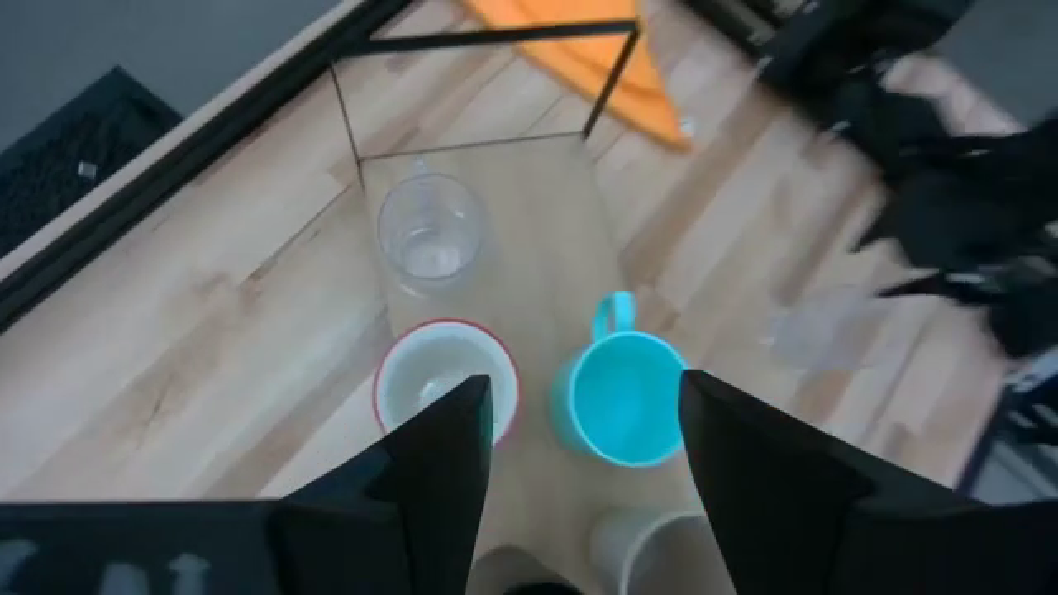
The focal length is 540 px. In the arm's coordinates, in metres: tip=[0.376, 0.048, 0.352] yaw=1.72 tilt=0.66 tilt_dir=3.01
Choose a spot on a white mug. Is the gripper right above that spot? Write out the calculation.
White mug: pixel (450, 349)
Where the gripper would land: (455, 443)
Gap right in the picture ≈ -0.016 m
Gap up in the picture ≈ 0.050 m
Picture right, in the arm's axes = (cos(yaw), sin(yaw)) = (cos(1.72), sin(1.72)) = (-0.149, 0.989)
Picture up, in the arm's axes = (-sin(yaw), cos(yaw)) = (-0.989, -0.149)
Move = gap right × picture right + gap up × picture up = -0.016 × (-0.149, 0.989) + 0.050 × (-0.989, -0.149) = (-0.047, -0.023) m
Target = tip + move = (0.376, 0.048) + (-0.047, -0.023) = (0.329, 0.025) m
Length of the move = √((-0.047)² + (-0.023)²) = 0.052 m
Lined up (within 0.02 m)? 0.052 ≥ 0.02, so no
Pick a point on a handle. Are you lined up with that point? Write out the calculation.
Handle: pixel (615, 314)
Where the gripper would land: (455, 443)
Gap right in the picture ≈ 0.096 m
Gap up in the picture ≈ 0.084 m
Picture right, in the arm's axes = (cos(yaw), sin(yaw)) = (cos(1.72), sin(1.72)) = (-0.149, 0.989)
Picture up, in the arm's axes = (-sin(yaw), cos(yaw)) = (-0.989, -0.149)
Move = gap right × picture right + gap up × picture up = 0.096 × (-0.149, 0.989) + 0.084 × (-0.989, -0.149) = (-0.097, 0.082) m
Target = tip + move = (0.376, 0.048) + (-0.097, 0.082) = (0.279, 0.130) m
Length of the move = √((-0.097)² + 0.082²) = 0.127 m
Lined up (within 0.02 m)? 0.127 ≥ 0.02, so no
